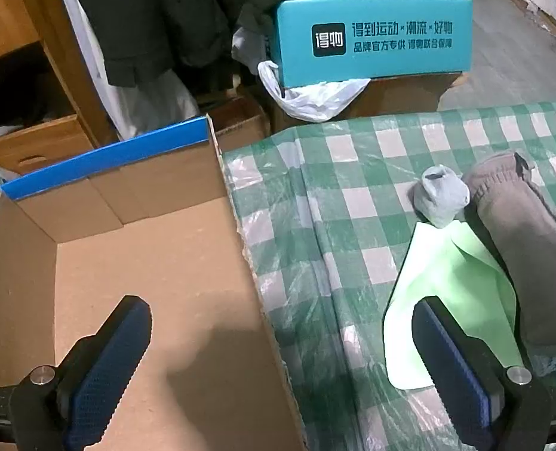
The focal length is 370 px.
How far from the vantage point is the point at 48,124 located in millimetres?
700

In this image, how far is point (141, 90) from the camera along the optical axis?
0.692 m

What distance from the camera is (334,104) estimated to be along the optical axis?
0.533 m

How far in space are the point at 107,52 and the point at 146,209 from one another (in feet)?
1.052

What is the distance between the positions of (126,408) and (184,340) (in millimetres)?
85

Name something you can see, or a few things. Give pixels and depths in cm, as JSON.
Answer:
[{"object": "empty blue cardboard box", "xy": [163, 303], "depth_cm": 32.5}]

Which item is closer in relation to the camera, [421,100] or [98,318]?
[98,318]

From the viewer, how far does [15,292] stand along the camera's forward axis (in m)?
0.270

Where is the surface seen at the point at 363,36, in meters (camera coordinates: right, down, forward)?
(0.130, -0.283, 0.488)

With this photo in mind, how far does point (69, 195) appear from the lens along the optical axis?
0.313 m

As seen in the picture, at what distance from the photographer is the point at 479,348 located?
81 millimetres

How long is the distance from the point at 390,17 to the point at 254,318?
46.8 centimetres

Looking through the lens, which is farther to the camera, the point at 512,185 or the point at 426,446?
the point at 512,185

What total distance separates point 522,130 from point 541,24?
1489 mm

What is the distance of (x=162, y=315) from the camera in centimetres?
31.9

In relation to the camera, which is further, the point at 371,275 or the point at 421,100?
the point at 421,100

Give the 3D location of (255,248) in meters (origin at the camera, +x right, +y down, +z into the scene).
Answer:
(-0.021, 0.022, 0.346)

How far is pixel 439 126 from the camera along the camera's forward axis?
397 mm
